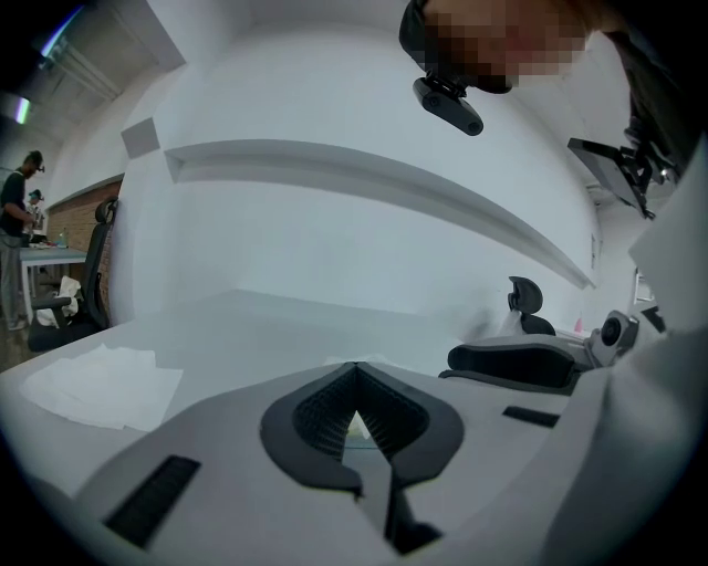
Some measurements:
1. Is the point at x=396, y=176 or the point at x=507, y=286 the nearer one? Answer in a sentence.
Of the point at x=396, y=176 and the point at x=507, y=286, the one in front from the camera's view is the point at x=396, y=176.
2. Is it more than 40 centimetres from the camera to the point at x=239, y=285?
Yes.
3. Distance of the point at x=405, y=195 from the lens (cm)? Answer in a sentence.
The distance from the camera to the point at x=405, y=195 is 85.8 centimetres.
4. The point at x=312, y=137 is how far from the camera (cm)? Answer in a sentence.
Measured from the camera, the point at x=312, y=137 is 60.6 centimetres away.
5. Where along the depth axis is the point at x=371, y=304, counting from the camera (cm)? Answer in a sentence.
Seen from the camera, the point at x=371, y=304 lies at a depth of 89.5 centimetres.
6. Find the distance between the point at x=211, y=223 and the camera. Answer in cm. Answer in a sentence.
The point at x=211, y=223 is at a depth of 71.8 centimetres.
